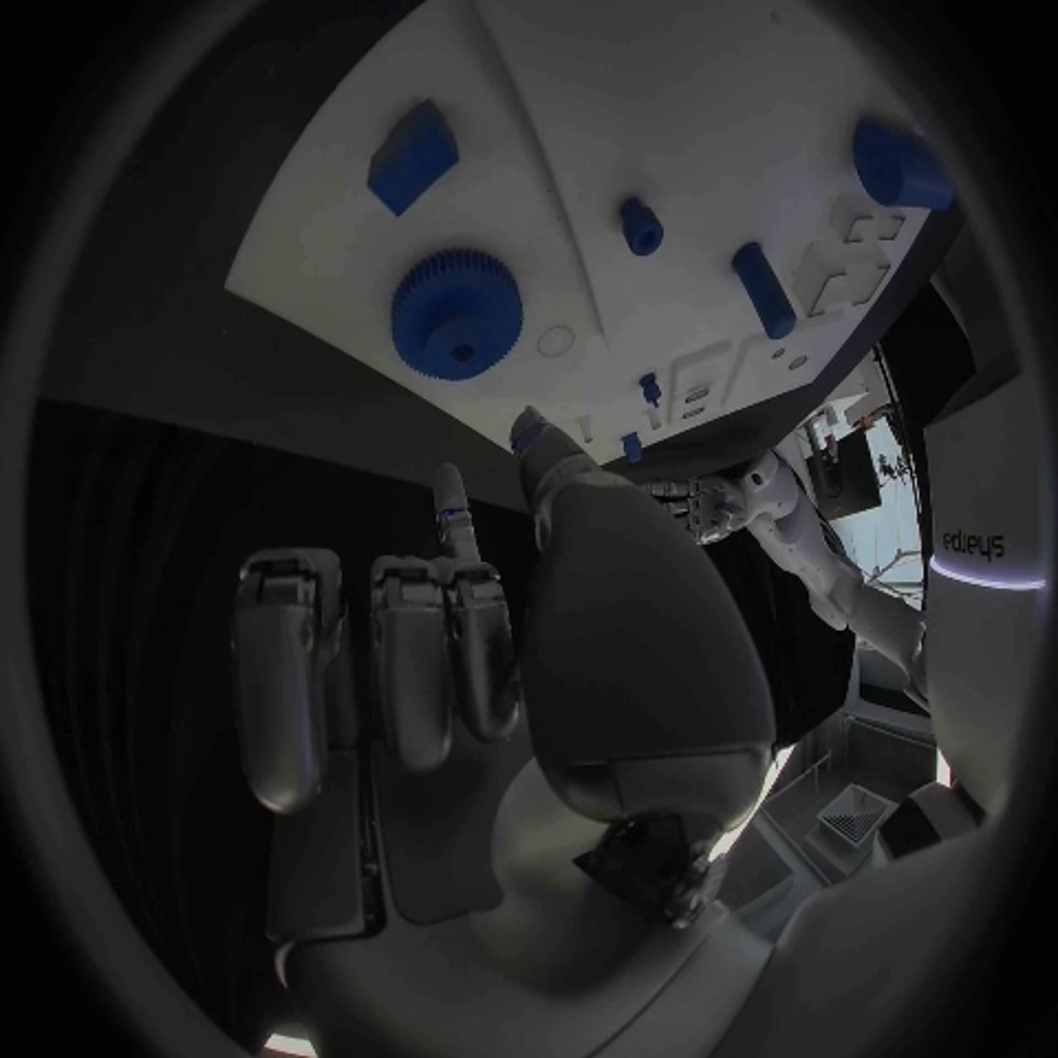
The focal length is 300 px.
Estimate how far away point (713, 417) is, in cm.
31.9
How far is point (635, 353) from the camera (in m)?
0.18
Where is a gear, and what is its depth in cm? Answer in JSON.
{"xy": [459, 316], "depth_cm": 10.4}
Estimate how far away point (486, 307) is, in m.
0.11
